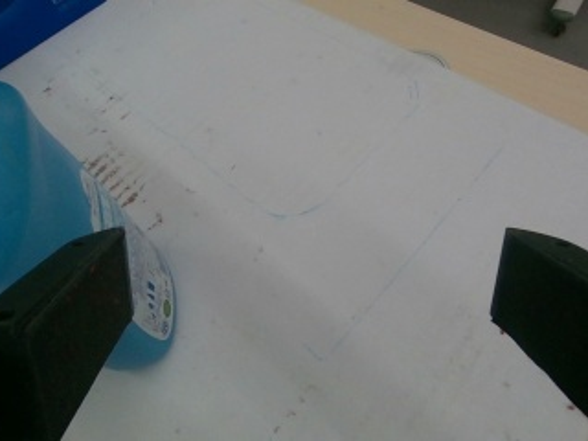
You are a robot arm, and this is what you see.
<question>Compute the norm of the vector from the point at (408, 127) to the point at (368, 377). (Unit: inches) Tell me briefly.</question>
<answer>Just about 7.6 in.</answer>
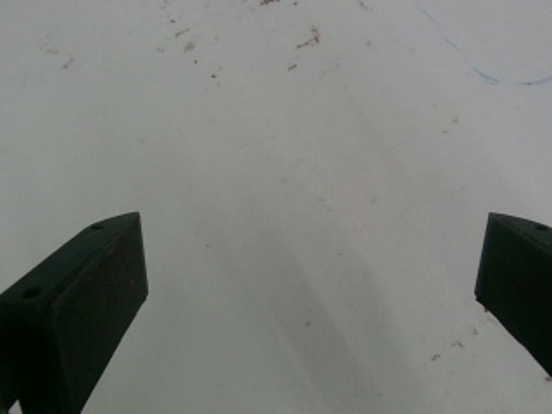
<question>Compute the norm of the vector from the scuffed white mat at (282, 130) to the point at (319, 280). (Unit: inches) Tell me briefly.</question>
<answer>Just about 3.0 in.</answer>
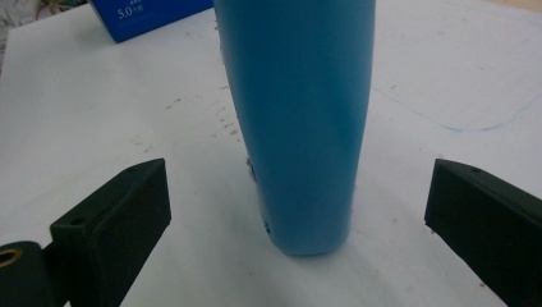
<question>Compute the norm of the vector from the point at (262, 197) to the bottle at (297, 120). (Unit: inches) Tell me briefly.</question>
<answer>Just about 1.8 in.</answer>
